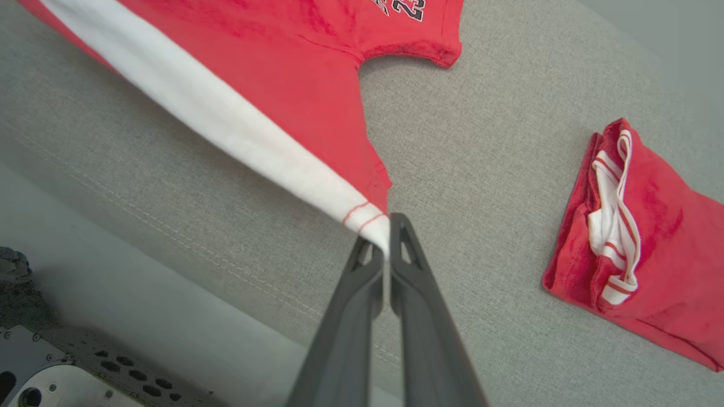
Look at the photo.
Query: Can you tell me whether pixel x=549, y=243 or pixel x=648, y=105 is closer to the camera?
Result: pixel x=549, y=243
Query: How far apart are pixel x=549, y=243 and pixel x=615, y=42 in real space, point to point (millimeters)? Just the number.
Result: 280
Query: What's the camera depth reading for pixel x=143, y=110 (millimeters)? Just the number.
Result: 240
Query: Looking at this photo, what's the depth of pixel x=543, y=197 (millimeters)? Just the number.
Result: 275
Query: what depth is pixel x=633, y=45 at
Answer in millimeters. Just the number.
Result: 362
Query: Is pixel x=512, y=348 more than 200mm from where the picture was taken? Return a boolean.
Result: True
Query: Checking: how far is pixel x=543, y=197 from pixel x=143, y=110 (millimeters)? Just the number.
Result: 333
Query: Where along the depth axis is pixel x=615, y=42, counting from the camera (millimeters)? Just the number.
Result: 354
